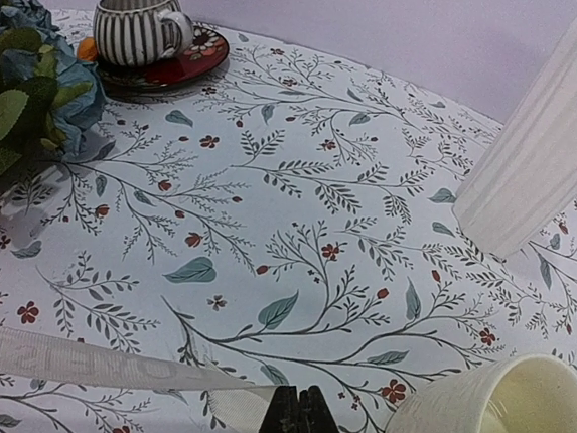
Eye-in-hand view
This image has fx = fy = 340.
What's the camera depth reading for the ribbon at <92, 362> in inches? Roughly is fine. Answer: Roughly 7 inches
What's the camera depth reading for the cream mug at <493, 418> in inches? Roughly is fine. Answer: Roughly 7 inches
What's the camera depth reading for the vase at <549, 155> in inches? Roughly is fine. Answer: Roughly 7 inches
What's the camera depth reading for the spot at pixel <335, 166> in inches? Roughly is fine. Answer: Roughly 12 inches
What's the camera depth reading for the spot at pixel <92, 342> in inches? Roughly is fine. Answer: Roughly 7 inches
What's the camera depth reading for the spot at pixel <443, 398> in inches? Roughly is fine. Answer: Roughly 5 inches
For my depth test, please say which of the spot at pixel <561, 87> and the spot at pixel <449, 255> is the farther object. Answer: The spot at pixel <449, 255>
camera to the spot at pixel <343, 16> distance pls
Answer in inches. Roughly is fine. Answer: Roughly 15 inches
